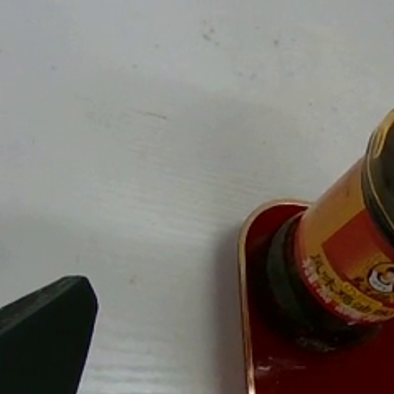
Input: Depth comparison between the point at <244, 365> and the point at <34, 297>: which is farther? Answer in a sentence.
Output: From the camera's viewpoint, the farther of the point at <244, 365> and the point at <34, 297> is the point at <244, 365>.
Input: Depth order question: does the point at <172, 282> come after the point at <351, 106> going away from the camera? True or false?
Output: false
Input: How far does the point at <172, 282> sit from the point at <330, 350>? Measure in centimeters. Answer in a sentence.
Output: The distance from the point at <330, 350> to the point at <172, 282> is 7.6 centimetres.
